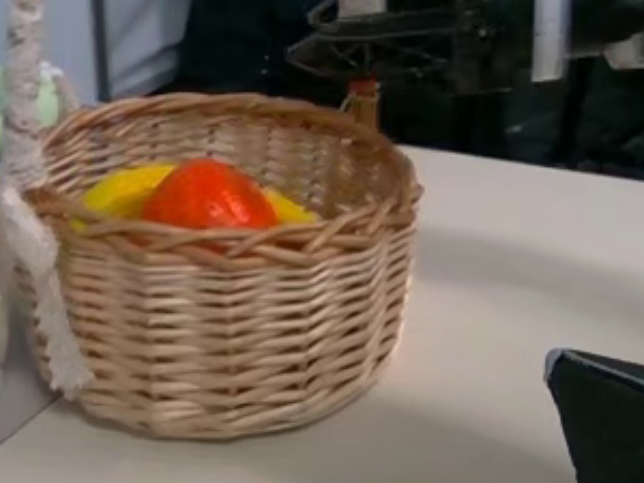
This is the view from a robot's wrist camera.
Between the spot at pixel <612, 335> and the spot at pixel <46, 183>, which is at greater depth? Answer: I'd go with the spot at pixel <612, 335>.
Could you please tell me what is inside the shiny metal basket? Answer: The basket is woven wicker, not metal; it holds orange-red and yellow items.
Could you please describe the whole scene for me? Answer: A woven wicker basket sits on a pale, smooth surface, with a rounded orange-red item and something yellow inside it. A whitish, rope-like strand hangs at the left, and a dark gripper part shows at the lower right. The background is mostly dark, with some blurry equipment near the top.
The basket seen at <222, 301> or the spot at pixel <312, 159>: which one is farther away from the camera? Answer: The spot at pixel <312, 159> is farther.
How far away does the spot at pixel <366, 177> sit from the point where this was shot? Answer: Looks like 444 millimetres.
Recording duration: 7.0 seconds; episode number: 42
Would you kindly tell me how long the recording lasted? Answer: The recording lasted 7.0 seconds.
